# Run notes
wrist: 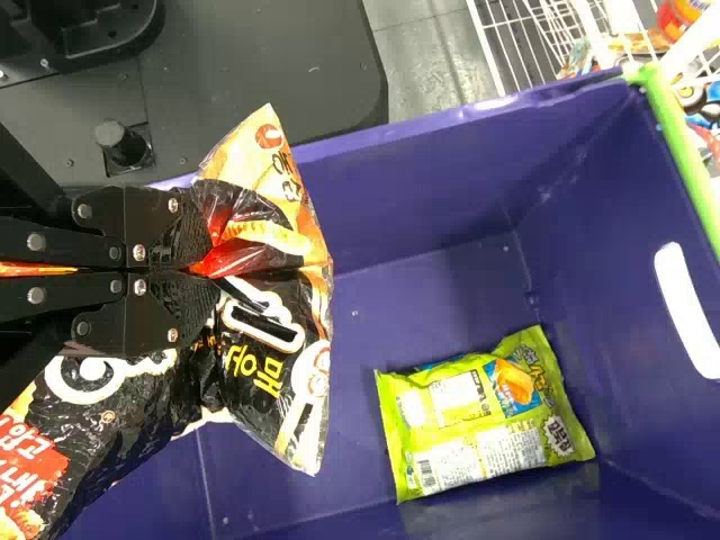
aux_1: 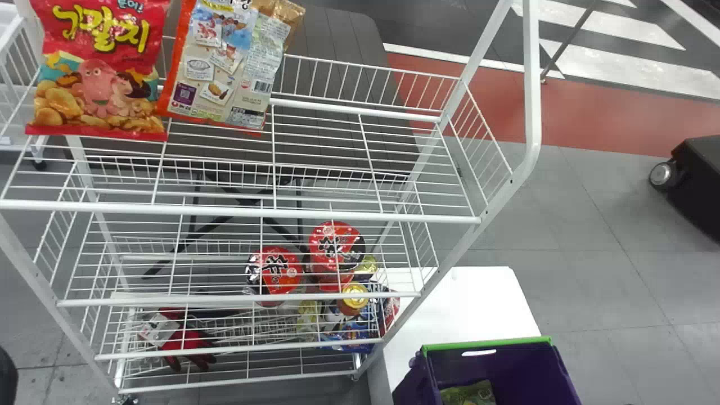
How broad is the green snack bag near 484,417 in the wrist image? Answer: 92 mm.
